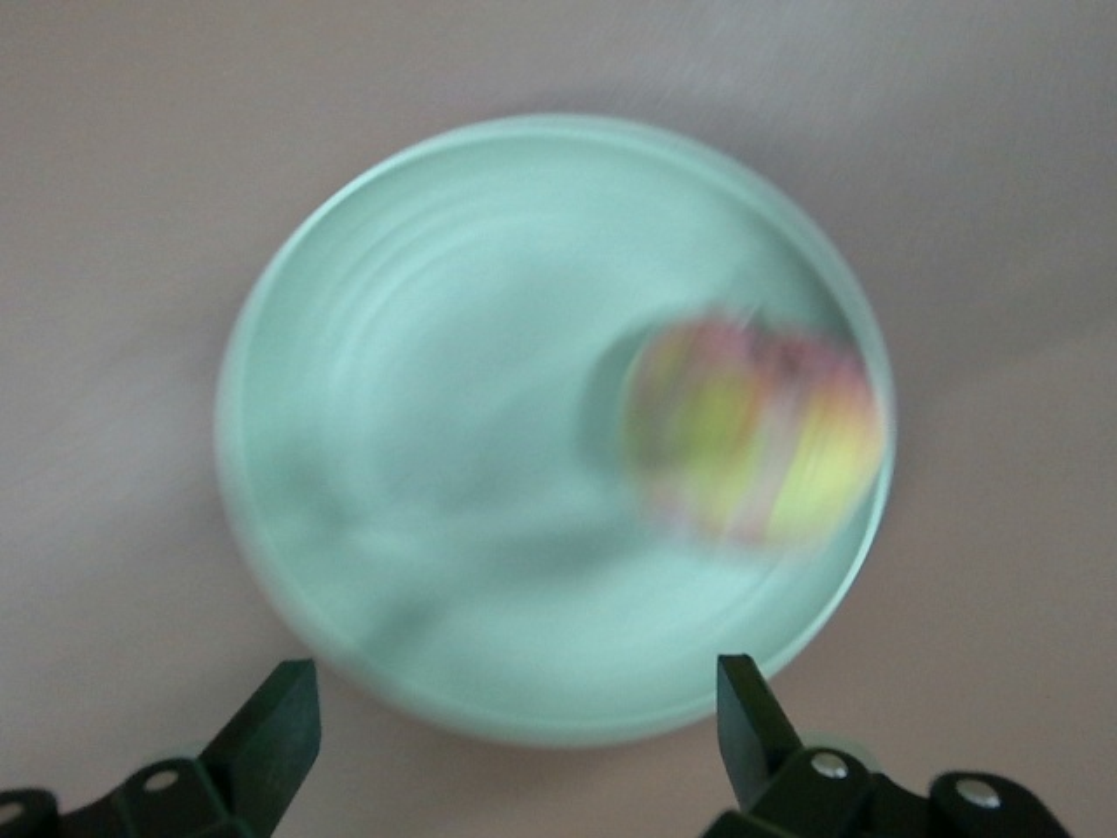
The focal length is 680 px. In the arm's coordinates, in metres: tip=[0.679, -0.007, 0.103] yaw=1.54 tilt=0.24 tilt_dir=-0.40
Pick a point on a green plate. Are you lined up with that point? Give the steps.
Green plate: pixel (437, 519)
Spot straight below the gripper: (554, 490)
Gap right in the picture ≈ -0.046 m
Gap up in the picture ≈ -0.012 m
Picture right, in the arm's axes = (cos(yaw), sin(yaw)) = (cos(1.54), sin(1.54)) = (0.031, 1.000)
Picture up, in the arm's axes = (-sin(yaw), cos(yaw)) = (-1.000, 0.031)
Move = gap right × picture right + gap up × picture up = -0.046 × (0.031, 1.000) + (-0.012) × (-1.000, 0.031) = (0.011, -0.046) m
Target = tip + move = (0.679, -0.007) + (0.011, -0.046) = (0.690, -0.053) m
Length of the move = √(0.011² + (-0.046)²) = 0.047 m
Lined up (within 0.02 m)? 0.047 ≥ 0.02, so no
